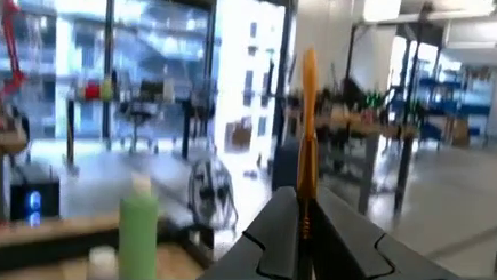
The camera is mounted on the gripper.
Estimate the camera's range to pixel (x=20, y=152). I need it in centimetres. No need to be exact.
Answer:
About 144 centimetres
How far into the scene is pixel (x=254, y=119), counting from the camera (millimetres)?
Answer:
About 5178 millimetres
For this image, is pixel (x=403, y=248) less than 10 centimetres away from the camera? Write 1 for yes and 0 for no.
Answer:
1
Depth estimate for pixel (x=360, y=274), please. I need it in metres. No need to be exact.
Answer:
About 0.06 metres
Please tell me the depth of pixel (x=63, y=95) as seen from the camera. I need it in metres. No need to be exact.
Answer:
About 4.38 metres
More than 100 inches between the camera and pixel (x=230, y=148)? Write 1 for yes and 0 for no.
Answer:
1
